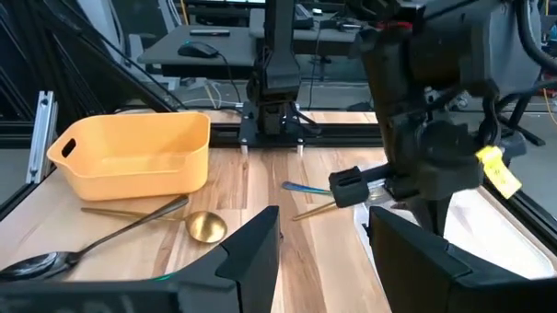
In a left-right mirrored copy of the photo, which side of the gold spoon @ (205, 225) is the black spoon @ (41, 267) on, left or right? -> right
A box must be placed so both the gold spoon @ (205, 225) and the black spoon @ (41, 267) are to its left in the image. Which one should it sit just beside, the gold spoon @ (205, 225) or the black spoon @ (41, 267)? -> the gold spoon
